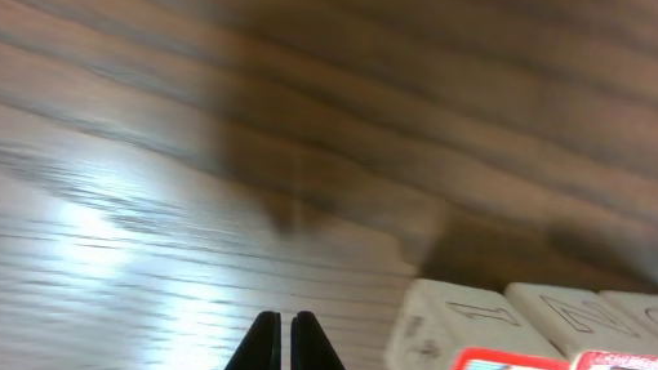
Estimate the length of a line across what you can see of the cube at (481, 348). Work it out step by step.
True size: about 4.5 cm
Edges: (387, 348), (552, 348)
Size in the image = 552 - 387 = 165 px
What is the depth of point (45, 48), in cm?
9.7
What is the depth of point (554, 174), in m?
0.117
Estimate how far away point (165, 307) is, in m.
0.121
